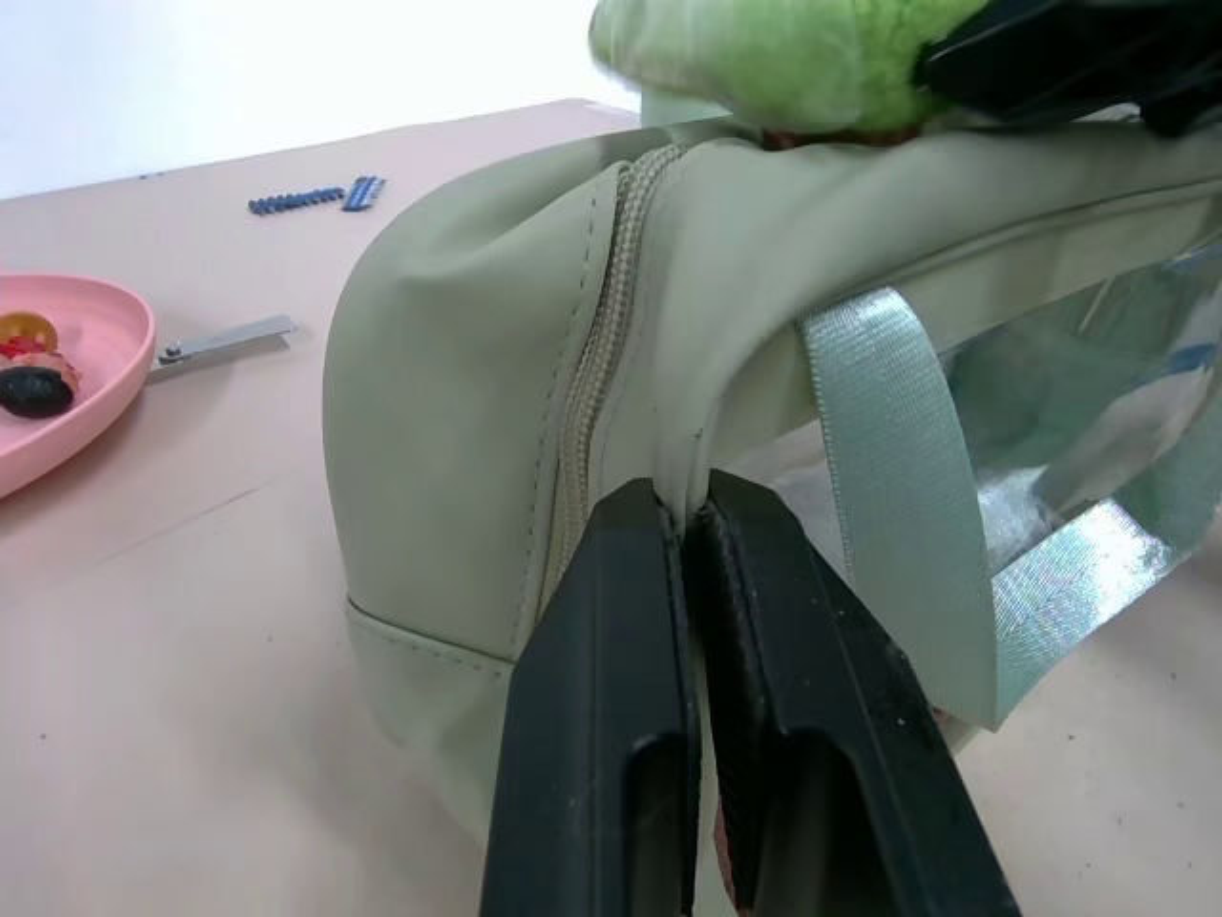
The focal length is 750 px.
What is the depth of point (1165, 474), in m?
0.187
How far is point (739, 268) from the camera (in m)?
0.103
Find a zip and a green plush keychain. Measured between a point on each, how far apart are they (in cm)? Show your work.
Zip: at (642, 176), depth: about 11.4 cm
Green plush keychain: at (791, 65), depth: about 11.5 cm
Difference in the image plane: about 2.9 cm
Depth difference = 11.5 - 11.4 = 0.1 cm
Distance = sqrt(difference in the image plane^2 + depth difference^2) = sqrt(2.9^2 + 0.1^2) = 2.9 cm
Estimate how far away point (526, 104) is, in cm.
76.9
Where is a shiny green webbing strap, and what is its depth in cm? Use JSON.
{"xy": [978, 639], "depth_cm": 12.5}
